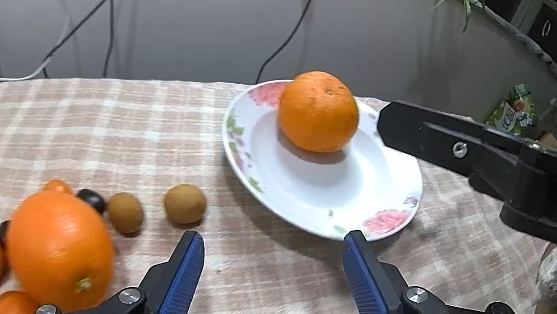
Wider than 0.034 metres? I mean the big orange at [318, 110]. Yep.
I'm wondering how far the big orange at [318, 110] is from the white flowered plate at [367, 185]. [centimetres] 8.2 centimetres.
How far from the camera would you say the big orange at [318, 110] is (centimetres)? 23.2 centimetres.
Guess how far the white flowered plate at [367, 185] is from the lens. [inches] 10.1 inches.
